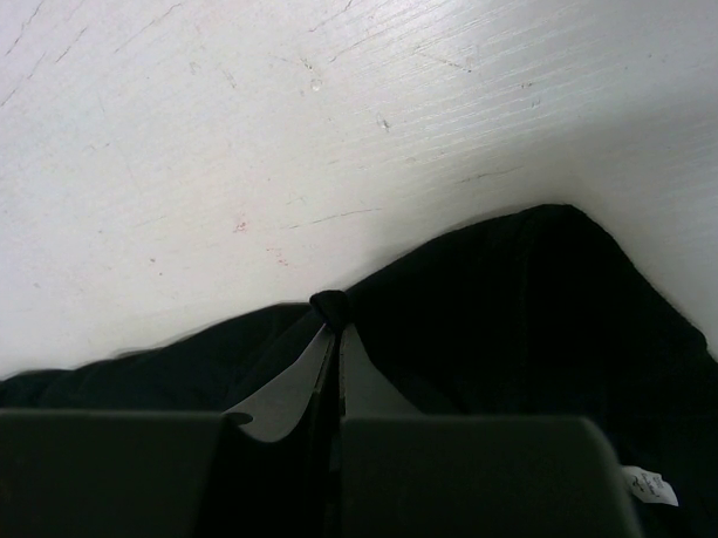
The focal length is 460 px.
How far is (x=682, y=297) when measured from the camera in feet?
0.45

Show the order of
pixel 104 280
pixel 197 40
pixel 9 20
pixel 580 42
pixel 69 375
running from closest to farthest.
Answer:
1. pixel 580 42
2. pixel 197 40
3. pixel 9 20
4. pixel 104 280
5. pixel 69 375

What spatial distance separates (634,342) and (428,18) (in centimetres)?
11.0

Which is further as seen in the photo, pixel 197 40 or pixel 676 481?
pixel 676 481

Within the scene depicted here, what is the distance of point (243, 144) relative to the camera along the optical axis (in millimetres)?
160

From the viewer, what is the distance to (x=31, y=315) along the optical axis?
1.019 feet

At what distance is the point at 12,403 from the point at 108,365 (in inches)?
6.10

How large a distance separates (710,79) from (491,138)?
50mm

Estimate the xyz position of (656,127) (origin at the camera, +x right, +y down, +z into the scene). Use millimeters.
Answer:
(73, -35, 112)

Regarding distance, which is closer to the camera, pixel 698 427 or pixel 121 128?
pixel 698 427

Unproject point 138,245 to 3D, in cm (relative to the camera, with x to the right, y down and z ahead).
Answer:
(-10.5, -1.1, 21.8)

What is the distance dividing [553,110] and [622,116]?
0.054 ft

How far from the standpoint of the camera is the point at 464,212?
5.75 inches

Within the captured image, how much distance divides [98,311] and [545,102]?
0.26m

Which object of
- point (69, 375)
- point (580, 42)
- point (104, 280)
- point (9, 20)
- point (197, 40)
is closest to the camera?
point (580, 42)

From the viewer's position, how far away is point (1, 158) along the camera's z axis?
215 mm

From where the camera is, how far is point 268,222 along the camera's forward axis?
0.586ft

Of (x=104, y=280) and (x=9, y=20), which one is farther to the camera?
(x=104, y=280)

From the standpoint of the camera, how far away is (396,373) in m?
0.17

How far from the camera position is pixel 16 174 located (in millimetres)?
218

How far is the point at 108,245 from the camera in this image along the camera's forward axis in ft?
0.74

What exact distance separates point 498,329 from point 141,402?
0.23 m

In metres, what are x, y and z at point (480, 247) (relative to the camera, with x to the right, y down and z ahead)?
(0.037, -0.006, 0.141)
